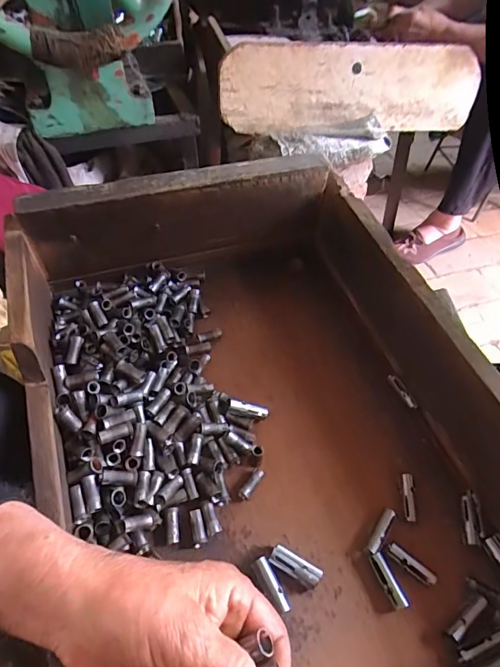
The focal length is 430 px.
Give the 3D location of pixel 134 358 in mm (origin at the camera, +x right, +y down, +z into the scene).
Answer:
(-102, 22, 382)

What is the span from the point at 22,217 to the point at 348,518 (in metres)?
0.37

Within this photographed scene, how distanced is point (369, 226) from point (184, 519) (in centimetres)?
30.7

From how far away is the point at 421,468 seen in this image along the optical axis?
371mm

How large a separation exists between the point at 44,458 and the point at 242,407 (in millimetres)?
154

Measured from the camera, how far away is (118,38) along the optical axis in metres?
0.67

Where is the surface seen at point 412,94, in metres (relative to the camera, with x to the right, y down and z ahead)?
(0.320, -0.470, 0.852)

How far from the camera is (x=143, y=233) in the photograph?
1.401ft

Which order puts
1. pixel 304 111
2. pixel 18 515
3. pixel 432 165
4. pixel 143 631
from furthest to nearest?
pixel 432 165
pixel 304 111
pixel 18 515
pixel 143 631

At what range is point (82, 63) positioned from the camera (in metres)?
0.67

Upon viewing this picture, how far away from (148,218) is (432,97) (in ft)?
2.40

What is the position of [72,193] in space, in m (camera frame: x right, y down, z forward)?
(-0.156, -0.122, 0.378)

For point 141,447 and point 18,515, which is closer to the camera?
point 18,515

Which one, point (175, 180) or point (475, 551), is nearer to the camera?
point (475, 551)

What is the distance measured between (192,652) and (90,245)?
347 millimetres

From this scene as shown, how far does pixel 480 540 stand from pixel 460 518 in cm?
2.1

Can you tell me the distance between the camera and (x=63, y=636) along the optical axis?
0.680 feet

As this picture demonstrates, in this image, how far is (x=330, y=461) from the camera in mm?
374

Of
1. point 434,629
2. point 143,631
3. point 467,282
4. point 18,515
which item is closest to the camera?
point 143,631

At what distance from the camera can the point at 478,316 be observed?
1084mm

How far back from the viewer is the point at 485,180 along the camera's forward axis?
100.6 centimetres

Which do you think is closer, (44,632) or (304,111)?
(44,632)

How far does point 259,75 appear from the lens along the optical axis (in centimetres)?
77.8
